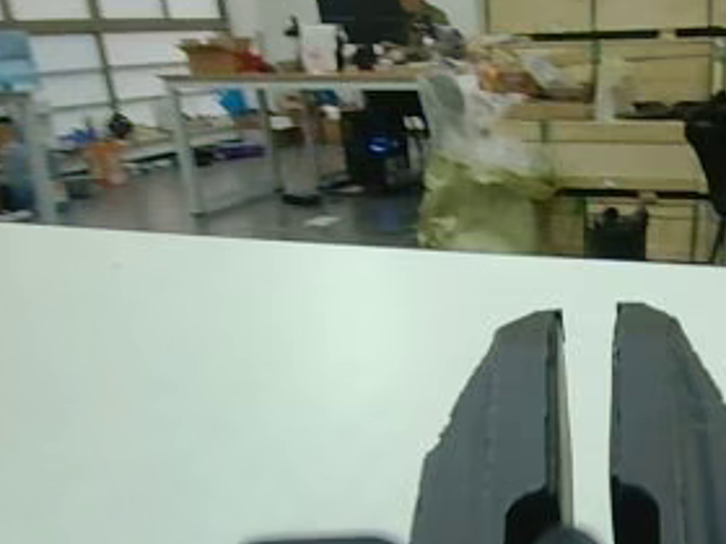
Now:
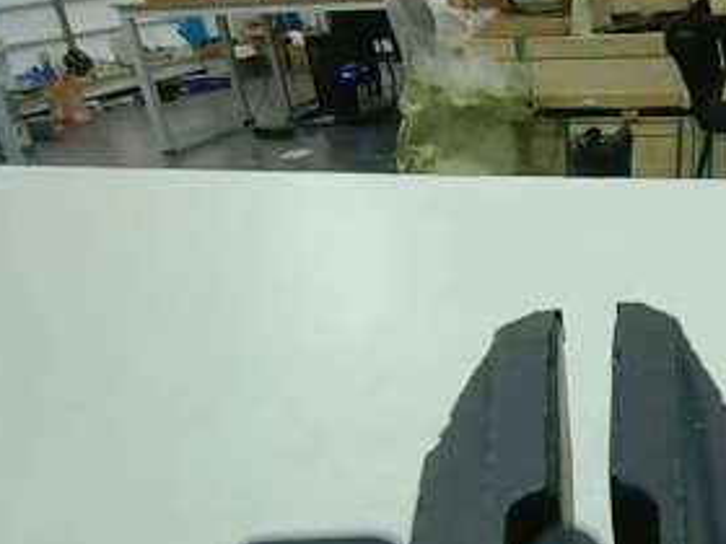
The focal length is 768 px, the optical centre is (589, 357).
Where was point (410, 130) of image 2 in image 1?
[433, 203]
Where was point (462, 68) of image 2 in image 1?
[488, 147]
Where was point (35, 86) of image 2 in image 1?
[76, 147]
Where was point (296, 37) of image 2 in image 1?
[332, 112]
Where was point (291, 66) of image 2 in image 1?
[324, 138]
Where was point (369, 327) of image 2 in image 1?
[377, 393]
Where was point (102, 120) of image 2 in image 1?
[138, 182]
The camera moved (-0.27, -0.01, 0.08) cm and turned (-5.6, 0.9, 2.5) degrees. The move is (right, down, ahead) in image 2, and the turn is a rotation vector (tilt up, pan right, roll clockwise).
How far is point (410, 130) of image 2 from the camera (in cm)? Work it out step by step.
In image 1: (433, 203)
Lens distortion: small
Corrected for the turn = (433, 203) rotated by (5.6, -0.9, -2.5) degrees = (408, 130)
Parallax in x = 408 - 410 = -2 px, too small to triangulate
Depth by eye: about 250.2 cm
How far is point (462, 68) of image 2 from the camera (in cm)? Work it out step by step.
In image 1: (488, 147)
Lens distortion: small
Corrected for the turn = (488, 147) rotated by (5.6, -0.9, -2.5) degrees = (461, 68)
Parallax in x = 461 - 462 = -1 px, too small to triangulate
Depth by eye: about 253.0 cm
